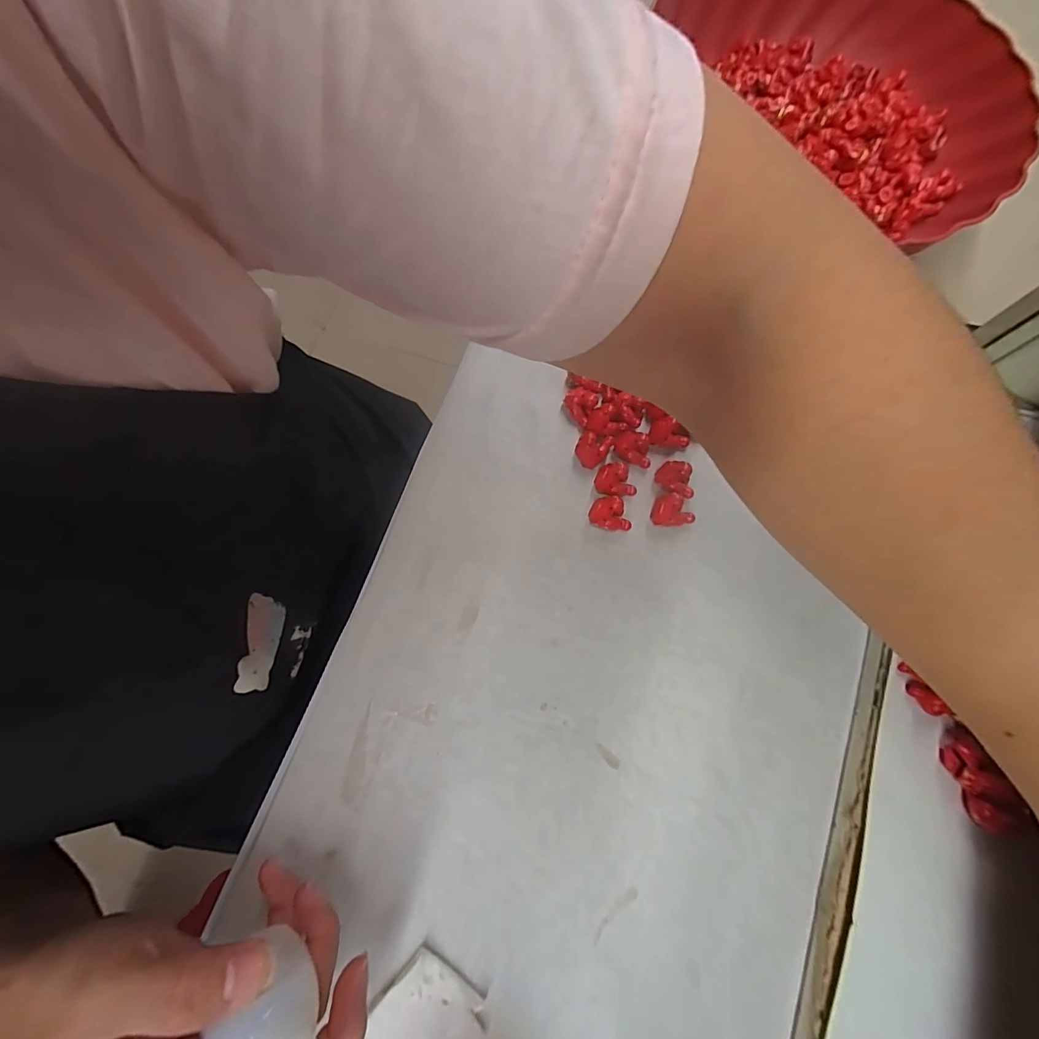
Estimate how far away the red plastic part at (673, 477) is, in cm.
26.1
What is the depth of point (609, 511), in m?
0.250
